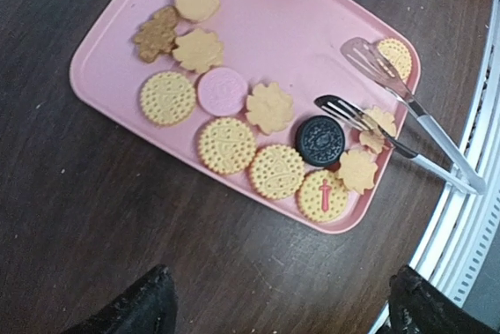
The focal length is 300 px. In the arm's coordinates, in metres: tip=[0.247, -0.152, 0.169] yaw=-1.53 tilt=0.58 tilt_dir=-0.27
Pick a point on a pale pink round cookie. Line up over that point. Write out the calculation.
Pale pink round cookie: at (222, 89)
Going straight down, the gripper lands at: (245, 214)
Gap right in the picture ≈ -0.023 m
Gap up in the picture ≈ 0.108 m
Picture right, in the arm's axes = (cos(yaw), sin(yaw)) = (cos(-1.53), sin(-1.53)) = (0.041, -0.999)
Picture up, in the arm's axes = (-sin(yaw), cos(yaw)) = (0.999, 0.041)
Move = gap right * picture right + gap up * picture up = -0.023 * (0.041, -0.999) + 0.108 * (0.999, 0.041) = (0.107, 0.027) m
Target = tip + move = (0.247, -0.152) + (0.107, 0.027) = (0.354, -0.125) m
Distance to move = sqrt(0.107^2 + 0.027^2) = 0.110 m
Lined up already (within 0.02 m)? 0.110 >= 0.02, so no
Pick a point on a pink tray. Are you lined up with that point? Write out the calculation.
Pink tray: at (284, 38)
Going straight down, the gripper lands at: (245, 214)
Gap right in the picture ≈ 0.034 m
Gap up in the picture ≈ 0.164 m
Picture right, in the arm's axes = (cos(yaw), sin(yaw)) = (cos(-1.53), sin(-1.53)) = (0.041, -0.999)
Picture up, in the arm's axes = (-sin(yaw), cos(yaw)) = (0.999, 0.041)
Move = gap right * picture right + gap up * picture up = 0.034 * (0.041, -0.999) + 0.164 * (0.999, 0.041) = (0.165, -0.027) m
Target = tip + move = (0.247, -0.152) + (0.165, -0.027) = (0.412, -0.179) m
Distance to move = sqrt(0.165^2 + (-0.027)^2) = 0.167 m
Lined up (within 0.02 m)? 0.167 >= 0.02, so no
